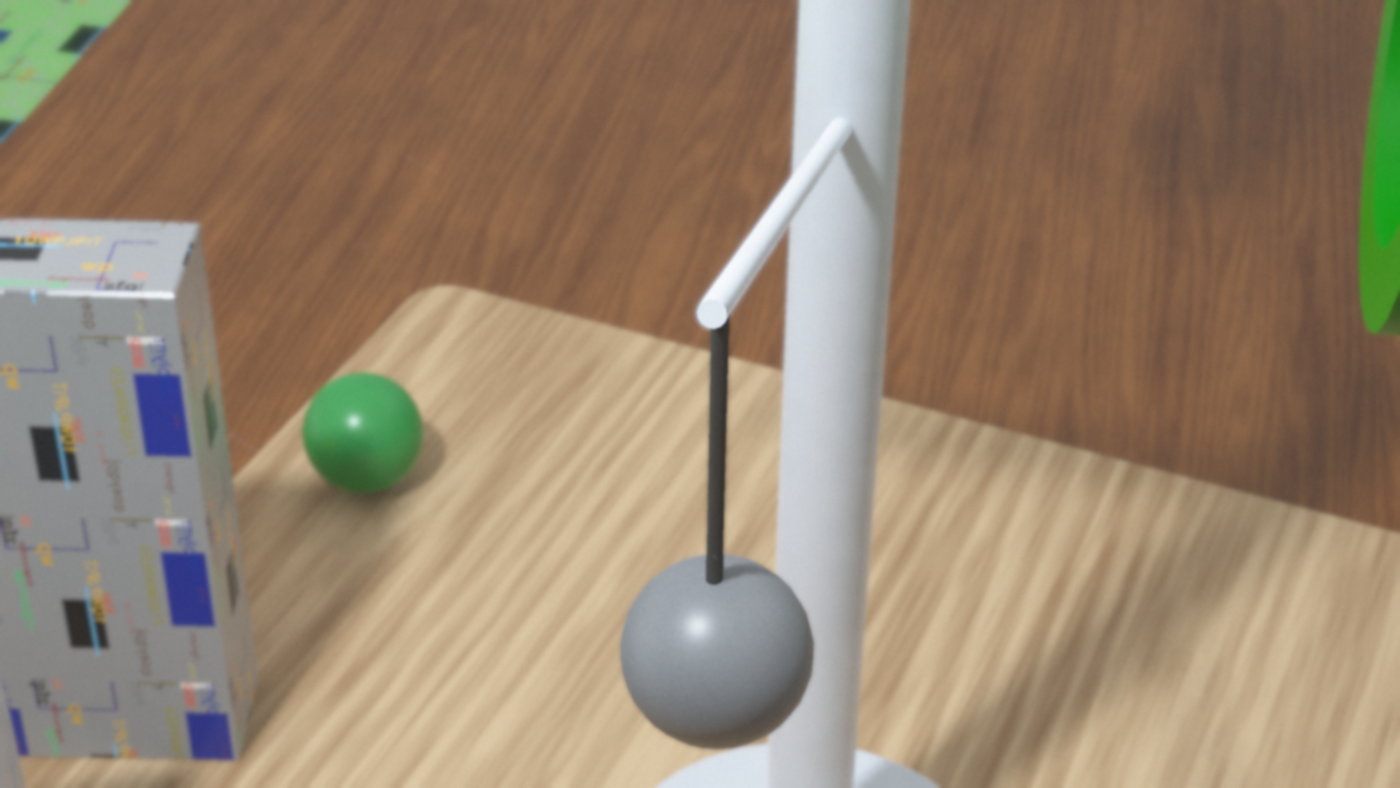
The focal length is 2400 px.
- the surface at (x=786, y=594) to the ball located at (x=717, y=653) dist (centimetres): 2.0
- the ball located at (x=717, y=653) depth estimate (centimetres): 43.2
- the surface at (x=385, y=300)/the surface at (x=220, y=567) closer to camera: surface at (x=220, y=567)
